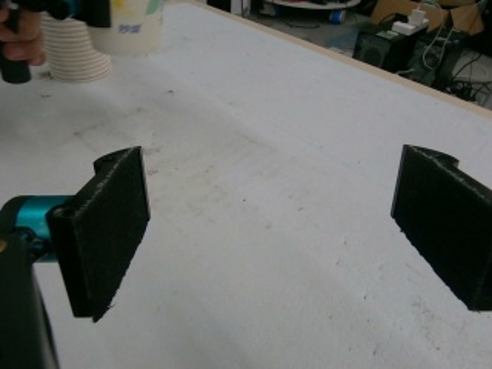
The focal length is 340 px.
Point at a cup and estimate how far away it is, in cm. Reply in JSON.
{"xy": [132, 37], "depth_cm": 24.5}
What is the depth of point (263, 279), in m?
0.214
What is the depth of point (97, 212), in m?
0.078
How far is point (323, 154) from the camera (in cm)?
31.6
